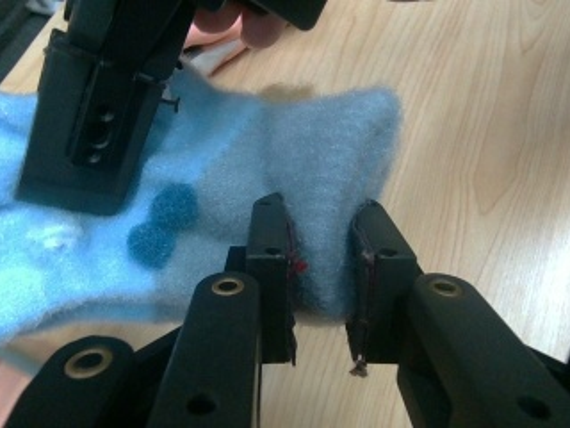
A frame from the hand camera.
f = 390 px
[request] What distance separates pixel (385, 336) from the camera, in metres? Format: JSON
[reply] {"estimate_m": 0.078}
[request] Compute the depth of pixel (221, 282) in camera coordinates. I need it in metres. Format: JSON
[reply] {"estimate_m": 0.069}
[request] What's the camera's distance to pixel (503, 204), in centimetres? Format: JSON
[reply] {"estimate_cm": 22.9}
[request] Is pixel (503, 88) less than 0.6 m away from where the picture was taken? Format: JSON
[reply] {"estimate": true}
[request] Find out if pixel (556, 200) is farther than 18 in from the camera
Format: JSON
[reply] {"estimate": false}
